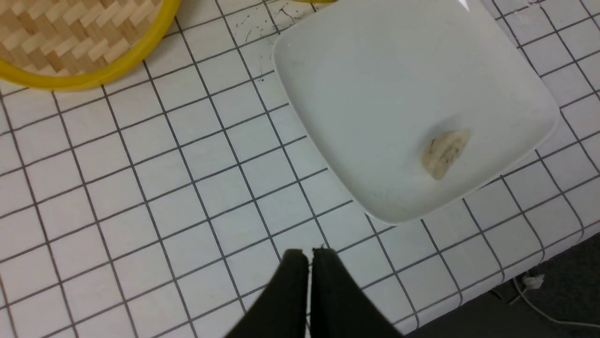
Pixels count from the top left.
Calculate the distance from the spot at pixel (x=343, y=122) to the spot at pixel (x=112, y=115). Measure in mm. Number only.
229
For the log: distance between the spot at pixel (x=551, y=31) and the spot at pixel (x=519, y=262) in mm? Number only.
264
Work out how far the spot at pixel (x=92, y=282) is from the camera's viewpoint. Measure in mm. Number only.
382
